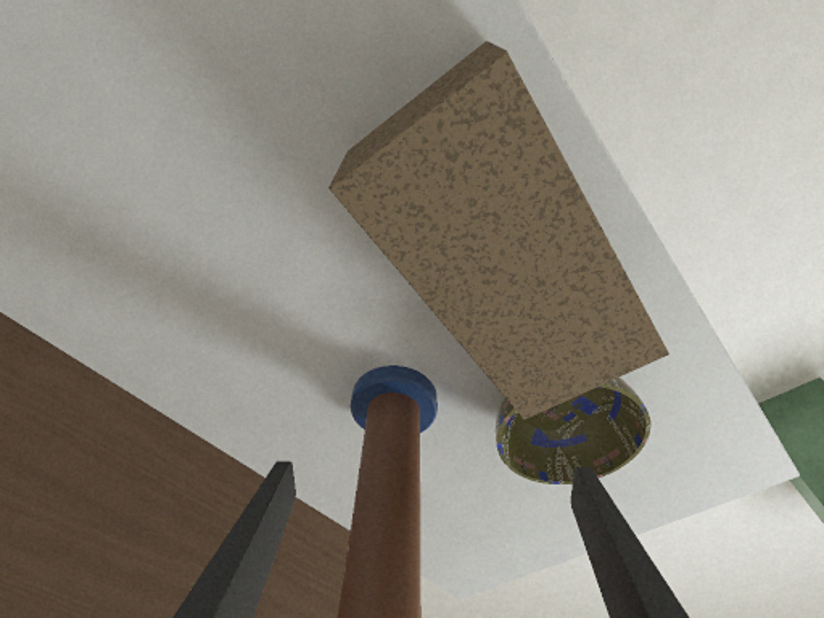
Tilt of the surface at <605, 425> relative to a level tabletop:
55°
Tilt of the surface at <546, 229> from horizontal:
0°
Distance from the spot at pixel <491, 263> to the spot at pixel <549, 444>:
28.3 cm
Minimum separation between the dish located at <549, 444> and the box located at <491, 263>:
0.8 cm
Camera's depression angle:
56°
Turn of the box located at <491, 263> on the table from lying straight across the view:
54°
